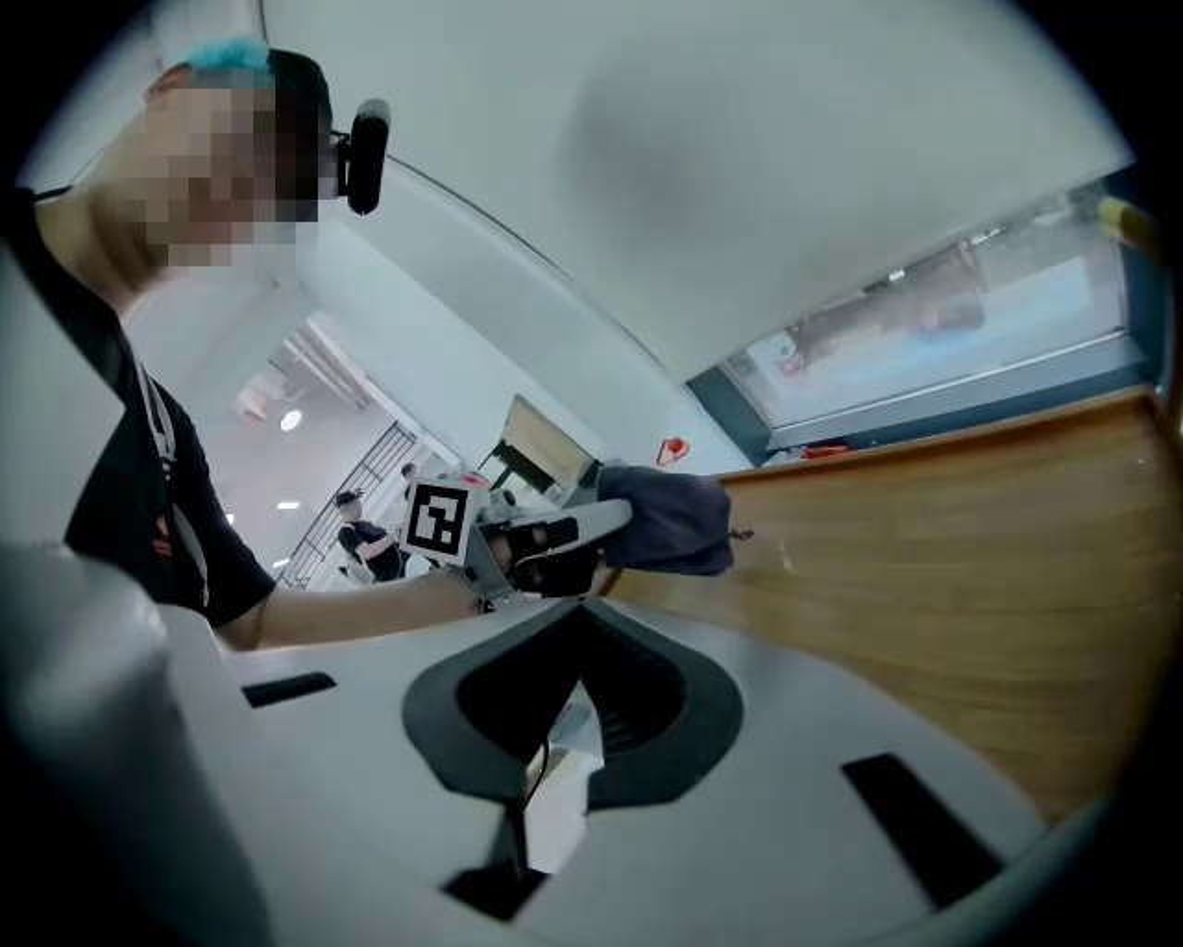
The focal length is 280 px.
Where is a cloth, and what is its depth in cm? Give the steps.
Location: (673, 518)
Edges: (662, 573), (670, 473)
Size in pixels = sqrt((670 - 662)^2 + (573 - 473)^2) = 100 px
Real size ≈ 9.1 cm
Distance = focal length * real size / size in pixels = 280 * 9.1 / 100 = 25.5 cm
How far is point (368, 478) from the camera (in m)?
5.746
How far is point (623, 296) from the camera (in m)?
0.481
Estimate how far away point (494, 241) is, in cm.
49.7
